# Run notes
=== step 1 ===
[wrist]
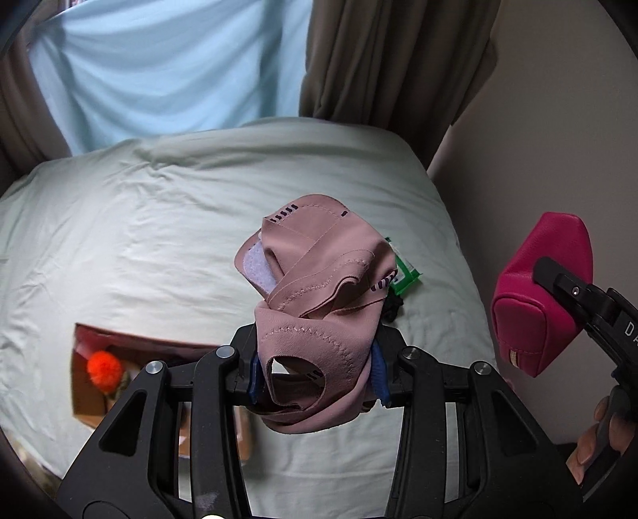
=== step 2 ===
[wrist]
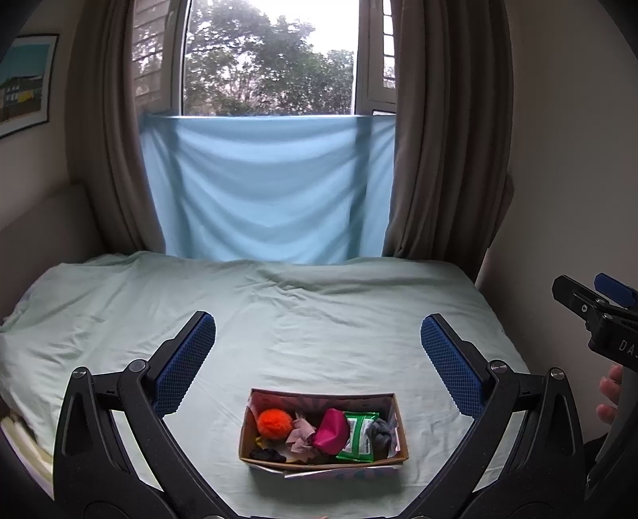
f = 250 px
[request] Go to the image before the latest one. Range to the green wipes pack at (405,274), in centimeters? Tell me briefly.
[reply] Roughly 46.0 cm from the viewpoint.
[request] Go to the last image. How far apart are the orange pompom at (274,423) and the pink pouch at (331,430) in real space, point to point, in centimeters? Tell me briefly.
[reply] My estimate is 11.8 cm.
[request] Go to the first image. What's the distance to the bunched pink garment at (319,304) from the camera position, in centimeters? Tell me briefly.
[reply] About 8.7 cm from the camera.
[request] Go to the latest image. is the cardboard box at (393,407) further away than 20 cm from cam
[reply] Yes.
